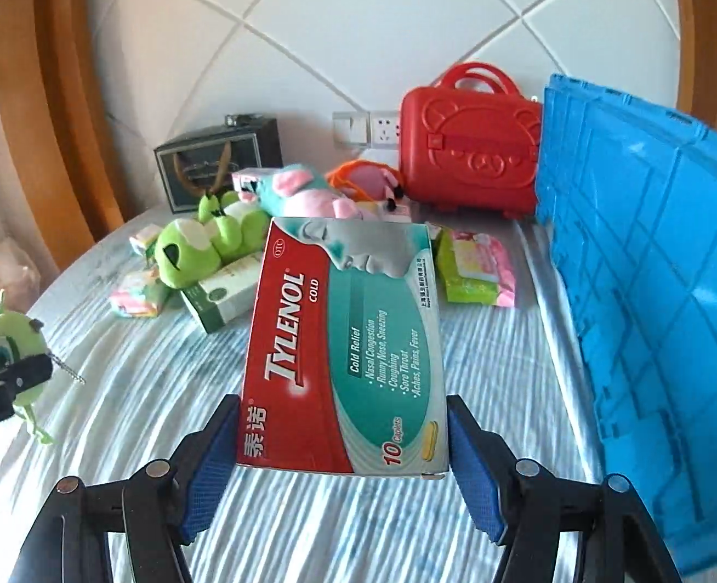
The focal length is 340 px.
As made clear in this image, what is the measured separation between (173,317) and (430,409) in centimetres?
43.5

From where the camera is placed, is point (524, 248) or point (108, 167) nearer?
point (524, 248)

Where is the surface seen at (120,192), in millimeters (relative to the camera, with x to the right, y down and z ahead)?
(-642, -279, 729)

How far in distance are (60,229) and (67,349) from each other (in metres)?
0.626

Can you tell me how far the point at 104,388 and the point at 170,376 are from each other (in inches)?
3.98

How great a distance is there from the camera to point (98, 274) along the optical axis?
0.538 m

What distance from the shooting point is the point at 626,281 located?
198 mm

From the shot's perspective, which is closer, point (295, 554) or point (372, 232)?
point (372, 232)

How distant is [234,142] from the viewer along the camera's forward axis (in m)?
0.600

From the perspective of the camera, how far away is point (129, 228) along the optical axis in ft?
2.255

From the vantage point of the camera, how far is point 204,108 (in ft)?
2.148

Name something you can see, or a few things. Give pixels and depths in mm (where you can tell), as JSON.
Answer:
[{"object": "green-pink pack", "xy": [476, 268], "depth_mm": 445}, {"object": "blue crate", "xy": [679, 320]}]

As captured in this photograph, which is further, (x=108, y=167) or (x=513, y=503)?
(x=108, y=167)

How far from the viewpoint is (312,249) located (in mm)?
132

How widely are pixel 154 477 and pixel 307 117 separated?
74.0cm

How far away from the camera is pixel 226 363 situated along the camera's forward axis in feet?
1.198

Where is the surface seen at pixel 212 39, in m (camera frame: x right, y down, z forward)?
(-0.314, -0.565, 0.545)

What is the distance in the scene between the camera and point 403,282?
0.126 m
